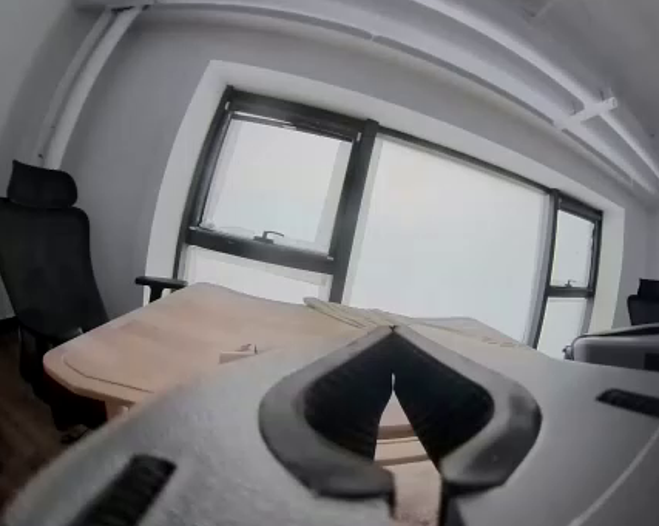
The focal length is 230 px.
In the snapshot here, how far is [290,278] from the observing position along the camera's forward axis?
4.639 ft

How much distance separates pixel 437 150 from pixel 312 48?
995 mm

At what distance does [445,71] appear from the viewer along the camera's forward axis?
85.2cm

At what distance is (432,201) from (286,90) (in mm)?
1150

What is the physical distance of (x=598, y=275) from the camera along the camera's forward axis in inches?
57.24

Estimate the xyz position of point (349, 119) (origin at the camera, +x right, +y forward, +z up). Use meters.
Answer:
(0.091, 1.248, 0.867)

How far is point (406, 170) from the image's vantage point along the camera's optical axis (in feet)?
4.485

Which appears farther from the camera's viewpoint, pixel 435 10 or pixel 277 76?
pixel 277 76

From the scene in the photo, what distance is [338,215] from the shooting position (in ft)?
4.327

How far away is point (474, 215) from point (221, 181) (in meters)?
1.699

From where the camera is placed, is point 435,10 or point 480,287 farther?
point 480,287

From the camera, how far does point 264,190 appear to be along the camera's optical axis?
1.358 meters

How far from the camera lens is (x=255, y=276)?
1.405m

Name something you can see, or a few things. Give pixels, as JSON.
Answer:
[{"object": "table", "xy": [159, 337]}]

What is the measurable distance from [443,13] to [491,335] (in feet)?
4.601

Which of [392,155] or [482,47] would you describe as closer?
[482,47]

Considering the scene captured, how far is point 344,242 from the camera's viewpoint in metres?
1.317

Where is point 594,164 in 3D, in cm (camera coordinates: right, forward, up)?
(219.4, 103.7, 72.6)
